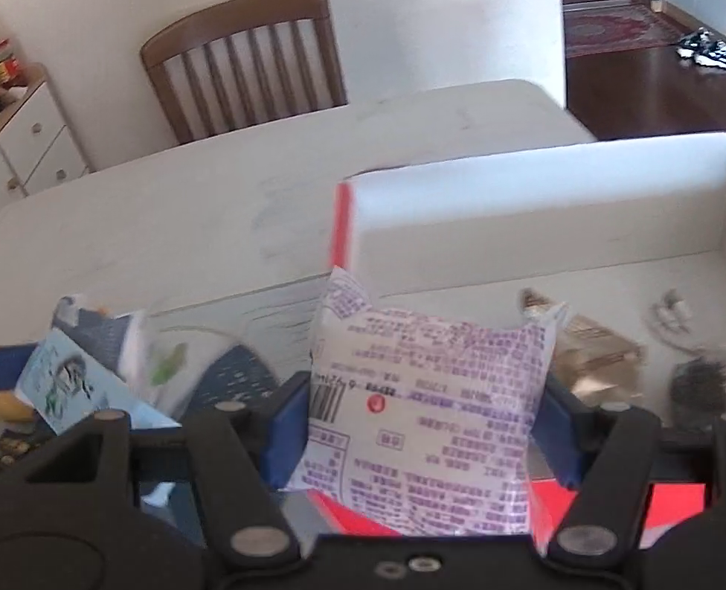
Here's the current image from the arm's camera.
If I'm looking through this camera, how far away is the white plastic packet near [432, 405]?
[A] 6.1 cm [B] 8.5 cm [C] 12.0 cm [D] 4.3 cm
[C]
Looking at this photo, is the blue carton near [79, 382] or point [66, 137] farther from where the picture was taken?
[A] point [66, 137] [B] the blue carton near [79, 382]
[A]
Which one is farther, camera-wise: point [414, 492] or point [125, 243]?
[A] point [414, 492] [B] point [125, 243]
[B]
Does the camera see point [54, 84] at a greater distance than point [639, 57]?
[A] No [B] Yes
[A]
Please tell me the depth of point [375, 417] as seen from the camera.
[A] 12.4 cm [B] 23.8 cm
[A]
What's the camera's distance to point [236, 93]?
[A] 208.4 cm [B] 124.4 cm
[B]
